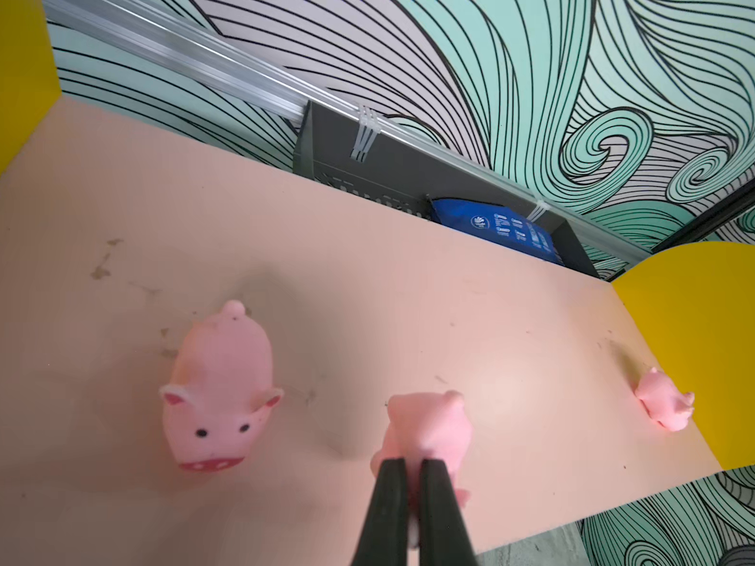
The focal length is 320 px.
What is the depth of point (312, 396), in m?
0.137
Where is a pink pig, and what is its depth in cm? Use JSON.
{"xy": [218, 394], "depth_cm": 9.9}
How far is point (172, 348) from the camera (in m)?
0.120
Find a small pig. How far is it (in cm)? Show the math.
Pixel: (669, 406)
Endpoints: (651, 418), (674, 386)
Size in the image = sqrt((674 - 651)^2 + (418 - 386)^2) = 39 px
True size: about 3.1 cm
Depth = focal length * true size / size in the image = 320 * 3.1 / 39 = 25.4 cm
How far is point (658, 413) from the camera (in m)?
0.267
